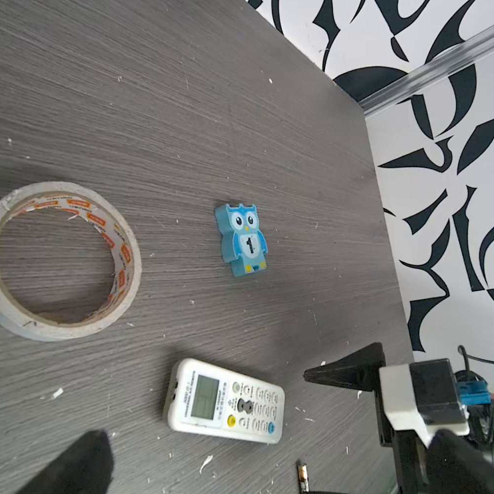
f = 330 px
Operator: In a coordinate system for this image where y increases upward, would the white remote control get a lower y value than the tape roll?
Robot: yes
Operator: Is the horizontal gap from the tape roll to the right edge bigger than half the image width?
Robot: yes
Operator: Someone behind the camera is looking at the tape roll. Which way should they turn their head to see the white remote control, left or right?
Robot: right
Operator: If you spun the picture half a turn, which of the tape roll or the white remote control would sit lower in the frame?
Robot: the tape roll
